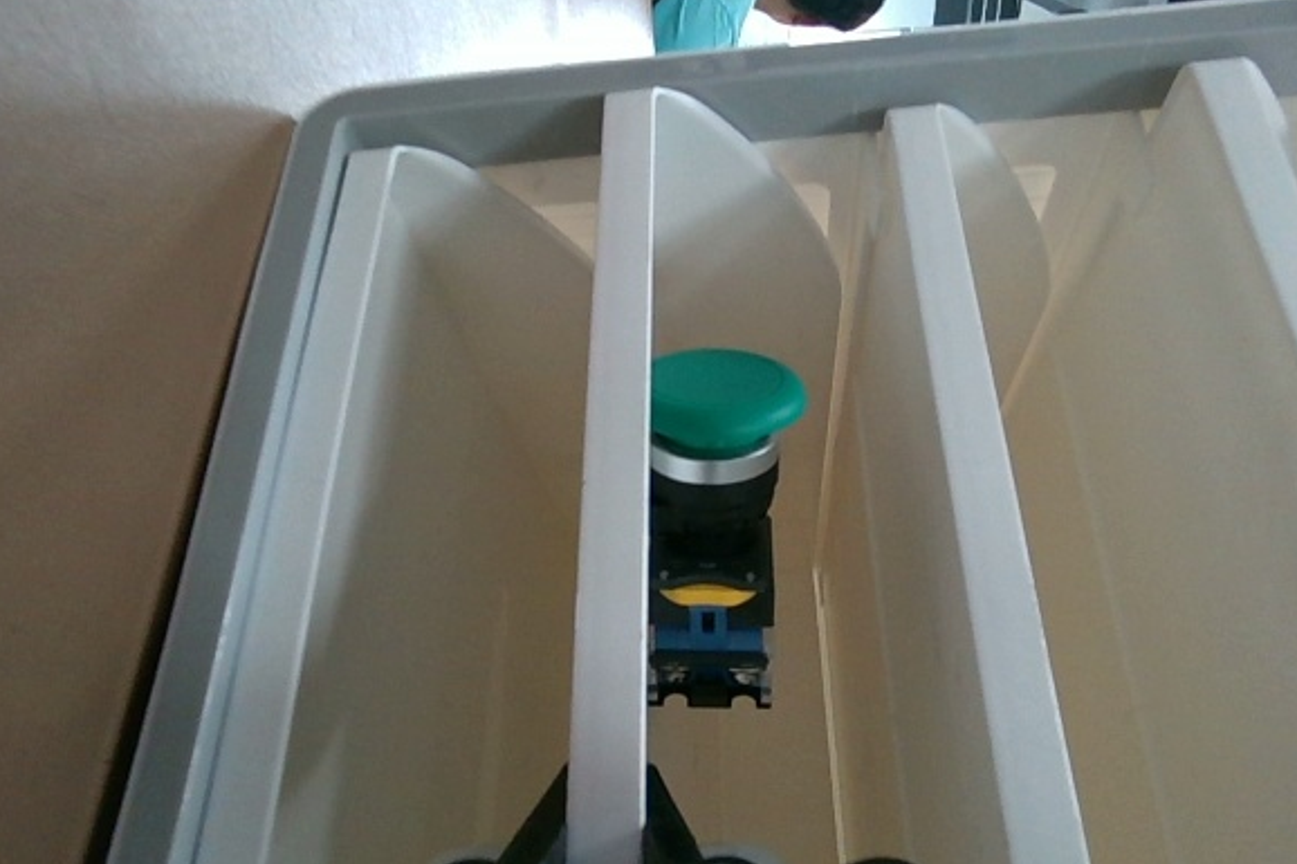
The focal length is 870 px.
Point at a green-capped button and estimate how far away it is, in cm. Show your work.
Pixel: (716, 400)
Opposite edges: (651, 402), (806, 402)
Size in pixels = 806 - 651 = 155 px
Actual size ≈ 3.1 cm
Distance = focal length * actual size / size in pixels = 870 * 3.1 / 155 = 17.4 cm
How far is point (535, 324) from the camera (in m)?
0.261
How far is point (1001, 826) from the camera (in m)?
0.135
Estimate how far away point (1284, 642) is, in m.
0.164
